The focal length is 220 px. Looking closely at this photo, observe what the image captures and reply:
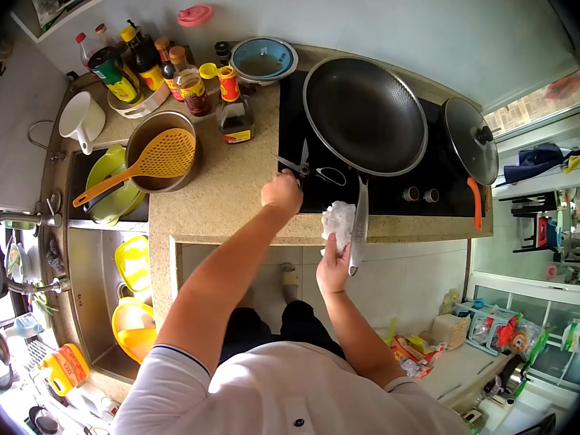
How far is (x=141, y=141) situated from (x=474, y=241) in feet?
7.891

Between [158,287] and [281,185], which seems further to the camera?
[158,287]

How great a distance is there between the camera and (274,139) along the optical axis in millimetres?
559

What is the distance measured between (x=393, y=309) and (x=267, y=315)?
0.918 meters

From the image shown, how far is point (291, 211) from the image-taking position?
45.5 cm

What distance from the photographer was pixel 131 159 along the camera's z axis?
0.403 m

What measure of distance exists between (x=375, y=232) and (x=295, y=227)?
22.5cm

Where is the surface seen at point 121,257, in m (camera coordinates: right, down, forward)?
(-0.632, 0.152, 0.653)

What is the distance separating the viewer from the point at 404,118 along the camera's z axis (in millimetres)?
516

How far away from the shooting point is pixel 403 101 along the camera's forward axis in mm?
496

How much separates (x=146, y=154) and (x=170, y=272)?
0.304 metres

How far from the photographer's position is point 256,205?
546 millimetres

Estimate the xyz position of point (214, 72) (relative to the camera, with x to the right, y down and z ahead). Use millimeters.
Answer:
(-124, -242, 298)

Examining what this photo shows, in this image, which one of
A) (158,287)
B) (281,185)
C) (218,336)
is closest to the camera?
(218,336)

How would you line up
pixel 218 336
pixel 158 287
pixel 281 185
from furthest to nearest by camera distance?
pixel 158 287
pixel 281 185
pixel 218 336

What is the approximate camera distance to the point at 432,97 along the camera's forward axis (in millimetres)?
648

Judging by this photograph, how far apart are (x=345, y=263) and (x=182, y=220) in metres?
0.400

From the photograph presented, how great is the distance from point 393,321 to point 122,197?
1675 millimetres

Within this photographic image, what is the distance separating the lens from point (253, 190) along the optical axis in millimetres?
547

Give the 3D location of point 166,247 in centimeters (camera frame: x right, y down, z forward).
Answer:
(-31.8, 7.8, 50.9)

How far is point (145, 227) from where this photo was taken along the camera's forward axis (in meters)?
0.523

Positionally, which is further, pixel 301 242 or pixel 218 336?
pixel 301 242
